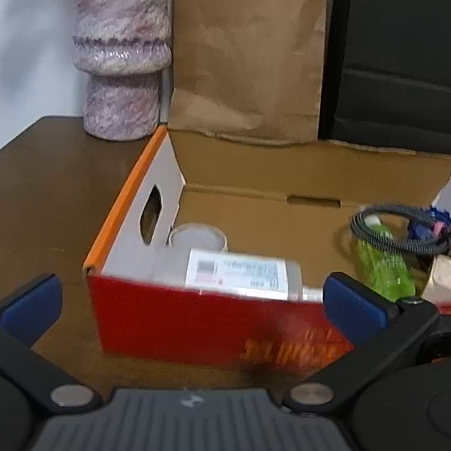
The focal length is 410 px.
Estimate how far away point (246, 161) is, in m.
0.410
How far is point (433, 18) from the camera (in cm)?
41.6
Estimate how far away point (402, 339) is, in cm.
7.5
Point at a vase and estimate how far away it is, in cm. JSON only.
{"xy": [124, 23], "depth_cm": 46.1}
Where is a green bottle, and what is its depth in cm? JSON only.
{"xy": [386, 273], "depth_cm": 27.2}
